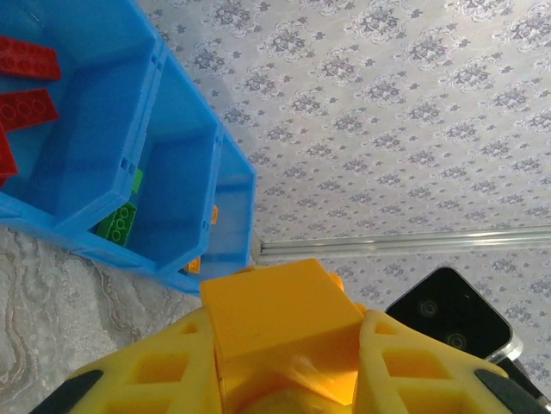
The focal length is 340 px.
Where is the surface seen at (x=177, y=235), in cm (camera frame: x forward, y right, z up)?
(43.6, -13.1, -3.5)

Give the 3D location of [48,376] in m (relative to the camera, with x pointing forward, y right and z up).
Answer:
(0.340, -0.235, -0.172)

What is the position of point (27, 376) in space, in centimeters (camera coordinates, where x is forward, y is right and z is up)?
(32.2, -24.2, -16.2)

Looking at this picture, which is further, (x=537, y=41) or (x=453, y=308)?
(x=537, y=41)

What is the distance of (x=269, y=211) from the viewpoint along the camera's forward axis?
0.88 m

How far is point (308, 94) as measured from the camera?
0.57m

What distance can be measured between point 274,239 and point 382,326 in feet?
3.04

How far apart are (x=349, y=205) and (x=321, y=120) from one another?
28.0cm

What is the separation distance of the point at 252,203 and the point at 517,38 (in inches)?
18.36

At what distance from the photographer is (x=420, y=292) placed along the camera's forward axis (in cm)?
17.3

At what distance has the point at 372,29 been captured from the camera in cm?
46.8

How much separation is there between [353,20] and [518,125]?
357mm

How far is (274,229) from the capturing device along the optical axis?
0.95 m

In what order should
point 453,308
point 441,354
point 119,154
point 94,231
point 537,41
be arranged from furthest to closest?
point 537,41 > point 94,231 > point 119,154 > point 453,308 > point 441,354

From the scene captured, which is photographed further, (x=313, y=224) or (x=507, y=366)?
(x=313, y=224)

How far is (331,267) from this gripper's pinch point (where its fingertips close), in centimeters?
87.0

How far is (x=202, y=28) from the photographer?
1.598 feet

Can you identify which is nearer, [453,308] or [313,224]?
[453,308]

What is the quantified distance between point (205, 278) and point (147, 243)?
154 mm

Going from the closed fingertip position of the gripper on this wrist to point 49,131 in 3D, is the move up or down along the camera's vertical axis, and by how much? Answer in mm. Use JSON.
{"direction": "up", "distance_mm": 114}

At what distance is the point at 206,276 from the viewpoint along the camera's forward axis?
570 millimetres

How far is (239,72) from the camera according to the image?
0.54 m

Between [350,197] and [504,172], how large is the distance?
0.32m

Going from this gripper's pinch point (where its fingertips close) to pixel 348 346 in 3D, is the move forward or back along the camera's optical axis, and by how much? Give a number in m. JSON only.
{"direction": "back", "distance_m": 0.022}

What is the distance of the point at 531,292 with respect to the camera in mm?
767

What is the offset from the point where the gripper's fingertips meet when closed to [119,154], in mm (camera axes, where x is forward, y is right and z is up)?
(216, -149, 83)

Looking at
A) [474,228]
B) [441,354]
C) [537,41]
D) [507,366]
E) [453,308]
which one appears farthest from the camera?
[474,228]
